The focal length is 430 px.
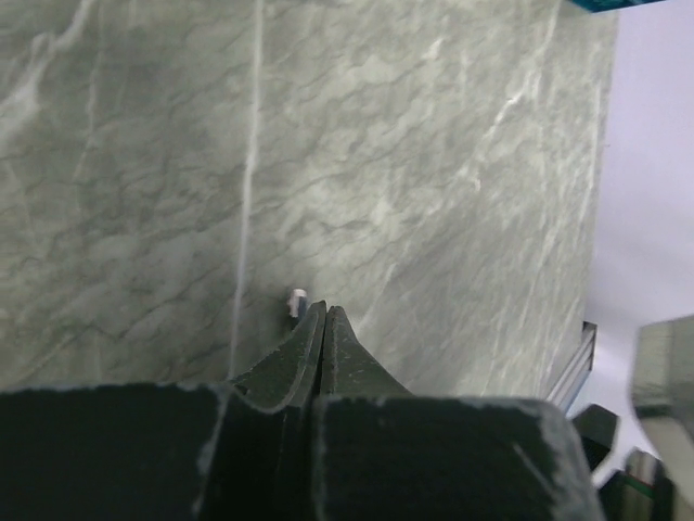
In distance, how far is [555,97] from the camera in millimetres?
305

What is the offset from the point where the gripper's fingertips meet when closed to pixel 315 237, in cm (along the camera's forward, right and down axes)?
(1.2, -0.6, -2.8)

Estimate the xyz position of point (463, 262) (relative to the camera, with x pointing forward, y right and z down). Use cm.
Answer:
(25.3, 7.0, -0.1)

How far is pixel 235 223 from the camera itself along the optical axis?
0.136 meters

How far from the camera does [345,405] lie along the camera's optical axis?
0.109 feet

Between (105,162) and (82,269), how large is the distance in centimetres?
2.8

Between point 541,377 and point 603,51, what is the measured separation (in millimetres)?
305

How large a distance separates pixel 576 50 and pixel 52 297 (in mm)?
366

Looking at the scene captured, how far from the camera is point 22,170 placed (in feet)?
0.307

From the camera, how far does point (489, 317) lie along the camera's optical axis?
298 millimetres

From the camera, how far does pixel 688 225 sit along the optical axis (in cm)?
42.9

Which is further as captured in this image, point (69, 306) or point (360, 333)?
point (360, 333)

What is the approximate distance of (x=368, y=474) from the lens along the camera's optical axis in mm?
30

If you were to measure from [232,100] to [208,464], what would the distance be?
0.378 feet

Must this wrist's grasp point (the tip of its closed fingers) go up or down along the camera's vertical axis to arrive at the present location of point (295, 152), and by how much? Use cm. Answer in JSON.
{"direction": "up", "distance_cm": 5.6}

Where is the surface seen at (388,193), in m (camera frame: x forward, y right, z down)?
(0.189, 0.019, -0.031)

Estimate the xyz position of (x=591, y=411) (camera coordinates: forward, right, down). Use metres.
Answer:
(0.161, 0.094, 0.057)

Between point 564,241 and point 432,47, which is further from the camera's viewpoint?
point 564,241

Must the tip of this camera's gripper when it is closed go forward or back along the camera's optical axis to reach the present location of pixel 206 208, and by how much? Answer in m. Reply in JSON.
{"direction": "back", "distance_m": 0.022}

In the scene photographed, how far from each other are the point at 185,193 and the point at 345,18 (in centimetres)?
8.6

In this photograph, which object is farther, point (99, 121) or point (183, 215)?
point (183, 215)

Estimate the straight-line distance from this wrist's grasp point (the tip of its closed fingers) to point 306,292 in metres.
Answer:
0.019

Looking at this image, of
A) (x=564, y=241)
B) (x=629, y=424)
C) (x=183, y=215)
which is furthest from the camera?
(x=629, y=424)

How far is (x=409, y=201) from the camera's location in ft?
0.659

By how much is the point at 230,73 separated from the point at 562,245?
1.162 ft

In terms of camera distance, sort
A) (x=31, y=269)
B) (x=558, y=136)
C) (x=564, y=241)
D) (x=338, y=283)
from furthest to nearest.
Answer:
(x=564, y=241) → (x=558, y=136) → (x=338, y=283) → (x=31, y=269)

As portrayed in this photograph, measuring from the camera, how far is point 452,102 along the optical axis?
8.28 inches
